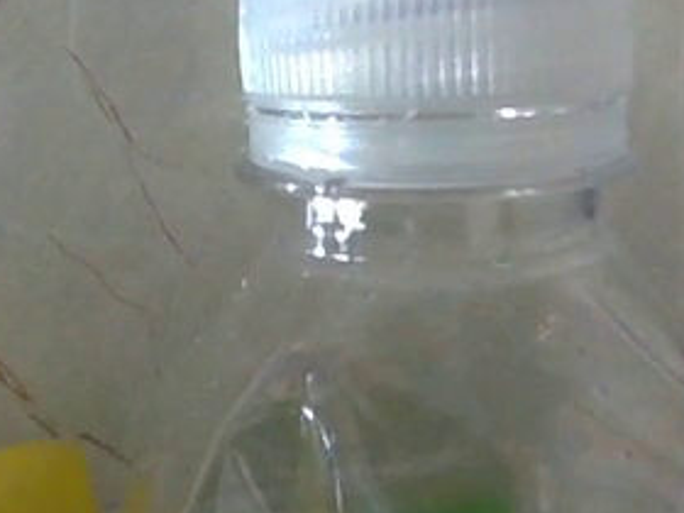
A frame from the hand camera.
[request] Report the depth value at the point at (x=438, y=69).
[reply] About 6.7 centimeters.
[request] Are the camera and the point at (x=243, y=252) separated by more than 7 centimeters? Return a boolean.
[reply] True
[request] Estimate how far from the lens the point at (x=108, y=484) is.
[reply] 11.1 centimeters, roughly.
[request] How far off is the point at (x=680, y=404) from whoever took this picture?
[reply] The camera is 12.0 centimeters from the point at (x=680, y=404).
